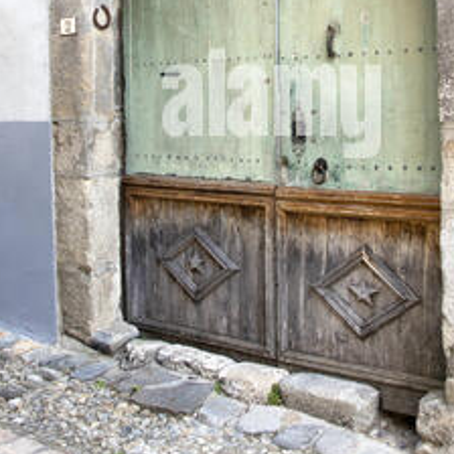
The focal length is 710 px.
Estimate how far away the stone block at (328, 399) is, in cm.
283.6
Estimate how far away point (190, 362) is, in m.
3.253
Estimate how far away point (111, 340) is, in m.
3.502
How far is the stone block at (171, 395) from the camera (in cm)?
302.3
